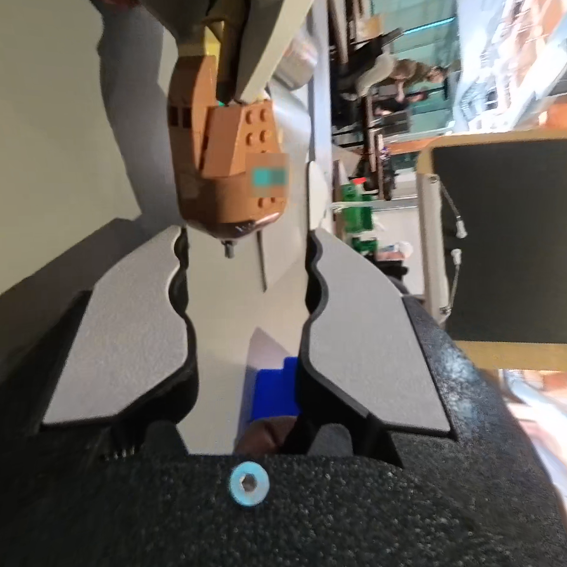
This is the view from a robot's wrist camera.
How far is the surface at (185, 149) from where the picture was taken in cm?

11.0 cm

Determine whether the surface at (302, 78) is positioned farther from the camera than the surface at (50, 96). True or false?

true

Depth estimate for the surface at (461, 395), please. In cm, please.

7.5 cm

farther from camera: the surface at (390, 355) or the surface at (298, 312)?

the surface at (298, 312)

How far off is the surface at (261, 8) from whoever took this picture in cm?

10.1 cm

